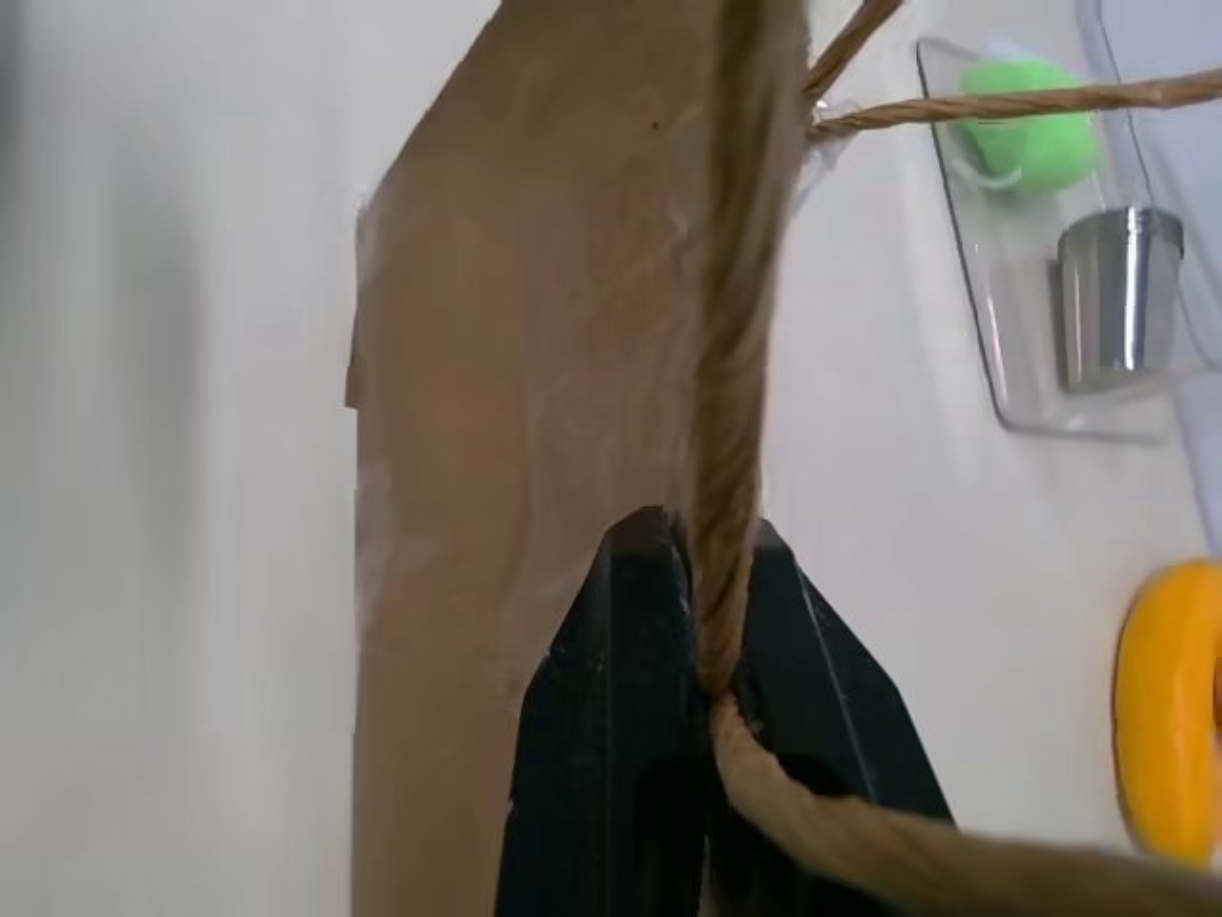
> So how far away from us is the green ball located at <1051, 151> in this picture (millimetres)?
412mm
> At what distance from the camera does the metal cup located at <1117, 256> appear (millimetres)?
401mm
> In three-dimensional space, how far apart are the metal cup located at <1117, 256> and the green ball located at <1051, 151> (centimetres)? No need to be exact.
7cm
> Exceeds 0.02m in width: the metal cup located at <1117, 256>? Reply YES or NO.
YES
